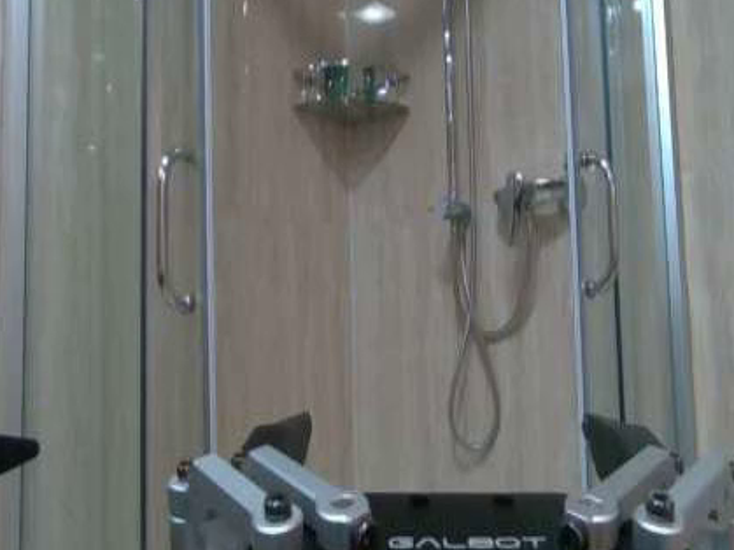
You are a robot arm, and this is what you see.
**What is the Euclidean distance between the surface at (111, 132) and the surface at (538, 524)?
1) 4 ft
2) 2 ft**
1

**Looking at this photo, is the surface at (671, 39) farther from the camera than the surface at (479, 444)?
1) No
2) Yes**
1

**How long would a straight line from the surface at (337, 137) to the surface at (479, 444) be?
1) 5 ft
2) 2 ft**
2

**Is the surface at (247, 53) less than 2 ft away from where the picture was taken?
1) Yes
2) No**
2

